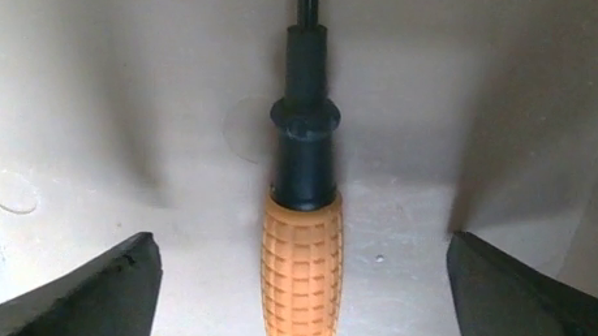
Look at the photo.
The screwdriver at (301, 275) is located 0.01 metres from the end effector's fingertips.
